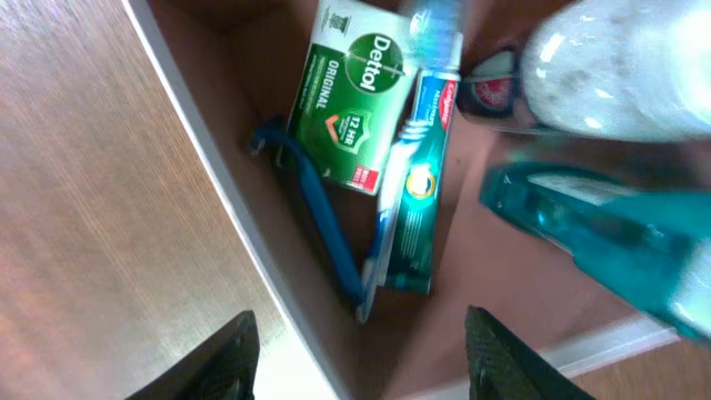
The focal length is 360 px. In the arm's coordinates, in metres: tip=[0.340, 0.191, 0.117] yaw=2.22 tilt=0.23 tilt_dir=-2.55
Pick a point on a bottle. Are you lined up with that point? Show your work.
Bottle: pixel (633, 233)
Spot straight below the gripper: (350, 216)
Offset right in the image ≈ 0.079 m
Offset up in the image ≈ 0.023 m (as if seen from straight overhead; perspective puts the point's pixel below the landing spot)
Image right, in the arm's axes = (cos(yaw), sin(yaw)) = (cos(2.22), sin(2.22)) = (-0.605, 0.797)
Image up, in the arm's axes = (-sin(yaw), cos(yaw)) = (-0.797, -0.605)
Move = offset right · image right + offset up · image up = 0.079 · (-0.605, 0.797) + 0.023 · (-0.797, -0.605) = (-0.066, 0.049) m
Goal = tip + move = (0.340, 0.191) + (-0.066, 0.049) = (0.274, 0.240) m
Distance to move = √((-0.066)² + 0.049²) = 0.082 m
Lined up (within 0.02 m)? 0.082 ≥ 0.02, so no
